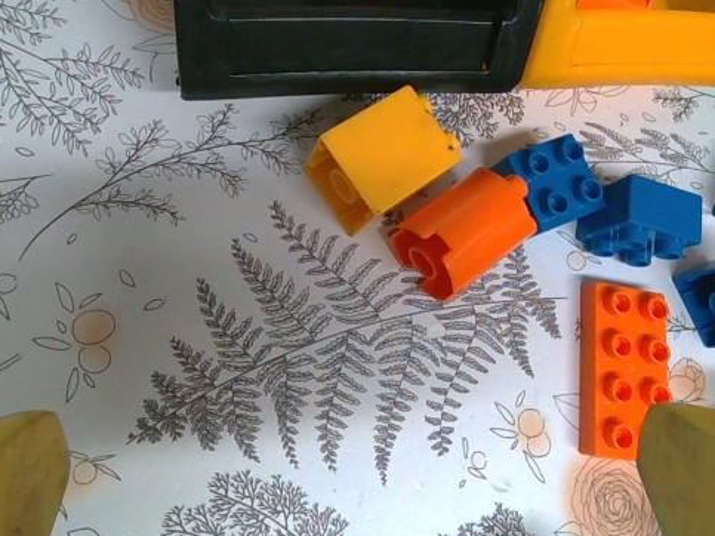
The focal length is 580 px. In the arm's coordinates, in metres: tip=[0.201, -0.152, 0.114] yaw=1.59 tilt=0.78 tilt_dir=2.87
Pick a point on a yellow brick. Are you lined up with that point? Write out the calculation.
Yellow brick: pixel (381, 156)
Going straight down, the gripper lands at: (267, 413)
Error right in the image: about 0.031 m
Error up in the image: about 0.079 m
Image right, in the arm's axes = (cos(yaw), sin(yaw)) = (cos(1.59), sin(1.59)) = (-0.019, 1.000)
Image up, in the arm's axes = (-sin(yaw), cos(yaw)) = (-1.000, -0.019)
Move = error right * image right + error up * image up = 0.031 * (-0.019, 1.000) + 0.079 * (-1.000, -0.019) = (-0.080, 0.029) m
Goal = tip + move = (0.201, -0.152) + (-0.080, 0.029) = (0.121, -0.123) m
Distance to move = sqrt((-0.080)^2 + 0.029^2) = 0.085 m
Lined up (within 0.02 m)? 0.085 >= 0.02, so no
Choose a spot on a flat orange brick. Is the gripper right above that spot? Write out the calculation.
Flat orange brick: pixel (625, 369)
Going straight down, the gripper lands at: (267, 413)
Error right in the image: about 0.131 m
Error up in the image: about 0.012 m
Image right, in the arm's axes = (cos(yaw), sin(yaw)) = (cos(1.59), sin(1.59)) = (-0.019, 1.000)
Image up, in the arm's axes = (-sin(yaw), cos(yaw)) = (-1.000, -0.019)
Move = error right * image right + error up * image up = 0.131 * (-0.019, 1.000) + 0.012 * (-1.000, -0.019) = (-0.014, 0.131) m
Goal = tip + move = (0.201, -0.152) + (-0.014, 0.131) = (0.187, -0.021) m
Distance to move = sqrt((-0.014)^2 + 0.131^2) = 0.132 m
Lined up (within 0.02 m)? 0.132 >= 0.02, so no
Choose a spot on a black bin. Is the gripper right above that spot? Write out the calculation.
Black bin: pixel (351, 51)
Going straight down, the gripper lands at: (267, 413)
Error right in the image: about 0.020 m
Error up in the image: about 0.114 m
Image right, in the arm's axes = (cos(yaw), sin(yaw)) = (cos(1.59), sin(1.59)) = (-0.019, 1.000)
Image up, in the arm's axes = (-sin(yaw), cos(yaw)) = (-1.000, -0.019)
Move = error right * image right + error up * image up = 0.020 * (-0.019, 1.000) + 0.114 * (-1.000, -0.019) = (-0.114, 0.018) m
Goal = tip + move = (0.201, -0.152) + (-0.114, 0.018) = (0.087, -0.134) m
Distance to move = sqrt((-0.114)^2 + 0.018^2) = 0.115 m
Lined up (within 0.02 m)? 0.115 >= 0.02, so no
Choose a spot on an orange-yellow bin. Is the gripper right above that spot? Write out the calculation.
Orange-yellow bin: pixel (662, 36)
Going straight down, the gripper lands at: (267, 413)
Error right in the image: about 0.140 m
Error up in the image: about 0.133 m
Image right, in the arm's axes = (cos(yaw), sin(yaw)) = (cos(1.59), sin(1.59)) = (-0.019, 1.000)
Image up, in the arm's axes = (-sin(yaw), cos(yaw)) = (-1.000, -0.019)
Move = error right * image right + error up * image up = 0.140 * (-0.019, 1.000) + 0.133 * (-1.000, -0.019) = (-0.136, 0.137) m
Goal = tip + move = (0.201, -0.152) + (-0.136, 0.137) = (0.065, -0.015) m
Distance to move = sqrt((-0.136)^2 + 0.137^2) = 0.193 m
Lined up (within 0.02 m)? 0.193 >= 0.02, so no
